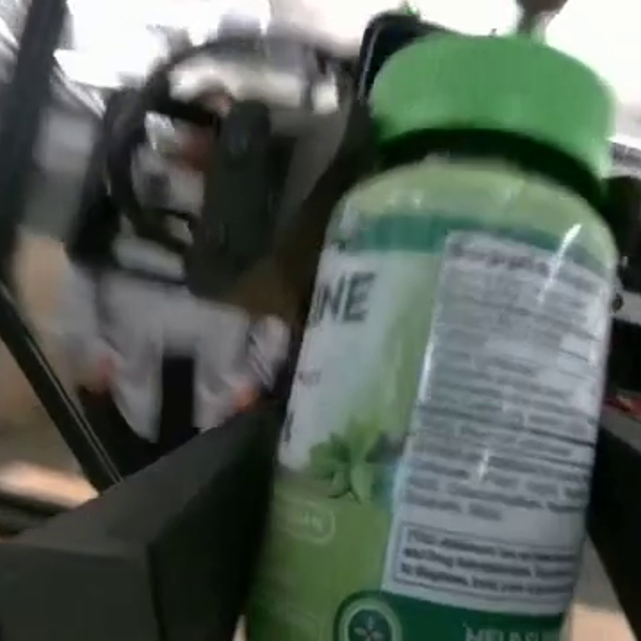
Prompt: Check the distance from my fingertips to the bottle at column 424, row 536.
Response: Roughly 38 millimetres.

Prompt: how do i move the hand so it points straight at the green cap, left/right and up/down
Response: Right: 9 millimetres; up: 59 millimetres.

